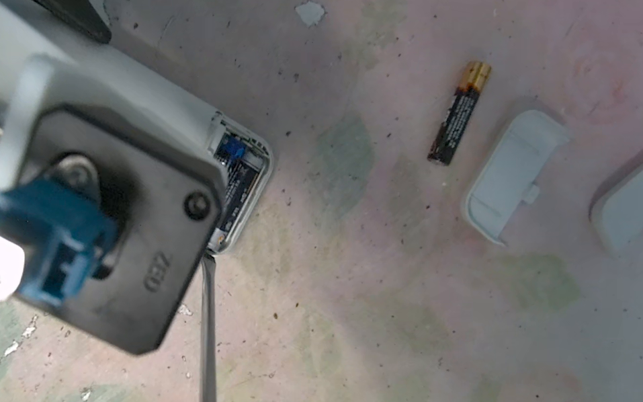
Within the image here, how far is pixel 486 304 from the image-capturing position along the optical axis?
0.841 feet

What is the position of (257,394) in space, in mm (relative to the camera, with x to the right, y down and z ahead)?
(-32, 91, 221)

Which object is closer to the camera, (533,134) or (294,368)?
(294,368)

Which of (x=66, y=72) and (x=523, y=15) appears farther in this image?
(x=523, y=15)

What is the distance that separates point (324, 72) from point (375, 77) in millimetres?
24

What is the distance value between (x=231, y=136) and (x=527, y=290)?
0.555ft

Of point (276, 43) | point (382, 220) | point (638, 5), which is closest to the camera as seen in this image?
point (276, 43)

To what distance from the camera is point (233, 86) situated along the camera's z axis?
209 millimetres

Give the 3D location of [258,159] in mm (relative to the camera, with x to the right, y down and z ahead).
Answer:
(-29, -16, 201)

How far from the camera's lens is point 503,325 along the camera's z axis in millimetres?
260

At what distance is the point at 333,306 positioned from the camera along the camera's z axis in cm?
23.1

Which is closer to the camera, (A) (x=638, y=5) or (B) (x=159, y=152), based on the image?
(B) (x=159, y=152)

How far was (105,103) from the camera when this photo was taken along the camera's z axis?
7.1 centimetres

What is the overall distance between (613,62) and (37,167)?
10.76 inches

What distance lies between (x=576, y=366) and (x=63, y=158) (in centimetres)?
28.6

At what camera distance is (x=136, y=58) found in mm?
194

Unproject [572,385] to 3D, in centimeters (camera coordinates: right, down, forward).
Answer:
(12.9, 9.4, 27.6)

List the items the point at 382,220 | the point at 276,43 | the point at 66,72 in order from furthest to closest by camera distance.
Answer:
the point at 382,220 > the point at 276,43 > the point at 66,72

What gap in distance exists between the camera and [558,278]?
0.27m

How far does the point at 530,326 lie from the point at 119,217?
0.815ft

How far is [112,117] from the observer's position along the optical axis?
2.67 inches

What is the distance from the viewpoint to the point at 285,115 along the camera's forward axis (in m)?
0.22

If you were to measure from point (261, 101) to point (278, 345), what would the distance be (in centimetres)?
11.0
